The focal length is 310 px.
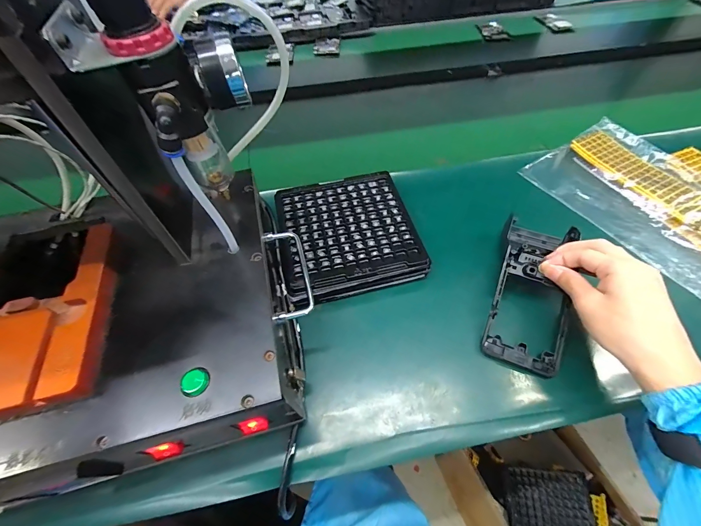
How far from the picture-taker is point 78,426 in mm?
187

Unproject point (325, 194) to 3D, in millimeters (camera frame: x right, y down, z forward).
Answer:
(-33, -92, 413)

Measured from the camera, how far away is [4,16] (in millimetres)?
129

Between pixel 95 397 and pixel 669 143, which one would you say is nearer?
pixel 95 397

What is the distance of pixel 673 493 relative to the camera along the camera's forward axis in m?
0.22

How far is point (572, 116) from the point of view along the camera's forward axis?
25.52 inches

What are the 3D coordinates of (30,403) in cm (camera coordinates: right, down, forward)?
(-19.4, 8.5, 18.6)

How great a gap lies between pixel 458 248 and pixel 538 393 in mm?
177

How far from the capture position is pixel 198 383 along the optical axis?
19.9cm

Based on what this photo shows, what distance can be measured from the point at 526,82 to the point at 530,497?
0.91m

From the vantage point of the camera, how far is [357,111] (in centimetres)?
63.1

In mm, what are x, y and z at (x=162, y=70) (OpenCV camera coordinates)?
(-109, -111, 178)

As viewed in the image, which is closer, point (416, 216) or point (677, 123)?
point (416, 216)

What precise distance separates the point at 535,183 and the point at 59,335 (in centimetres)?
55.2

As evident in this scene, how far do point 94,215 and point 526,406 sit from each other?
1.496ft

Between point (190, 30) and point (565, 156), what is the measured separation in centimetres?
97.8

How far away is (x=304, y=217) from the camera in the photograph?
39.1cm

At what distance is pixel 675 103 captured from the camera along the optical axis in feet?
2.04

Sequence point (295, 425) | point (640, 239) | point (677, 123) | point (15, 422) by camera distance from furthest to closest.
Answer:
point (677, 123) → point (640, 239) → point (295, 425) → point (15, 422)

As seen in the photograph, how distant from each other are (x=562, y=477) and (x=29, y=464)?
0.87 meters

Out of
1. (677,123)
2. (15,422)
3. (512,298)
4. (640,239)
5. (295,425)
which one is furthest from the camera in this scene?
(677,123)

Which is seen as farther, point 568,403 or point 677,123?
point 677,123

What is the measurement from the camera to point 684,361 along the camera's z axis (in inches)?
9.08
